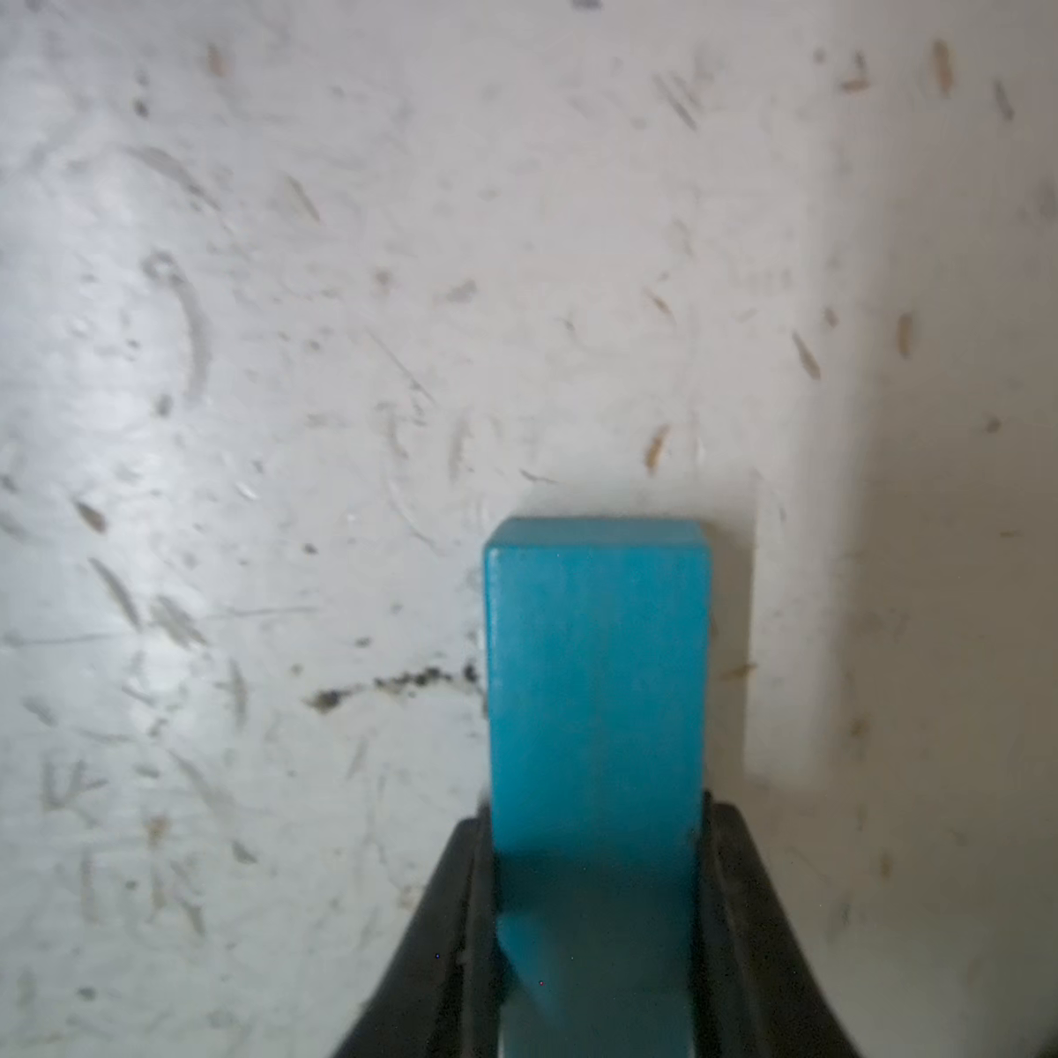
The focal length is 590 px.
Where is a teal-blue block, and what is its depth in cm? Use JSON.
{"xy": [593, 585], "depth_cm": 7.4}
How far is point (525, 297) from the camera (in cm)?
7.8
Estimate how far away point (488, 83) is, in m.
0.07
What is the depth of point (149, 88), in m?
0.07
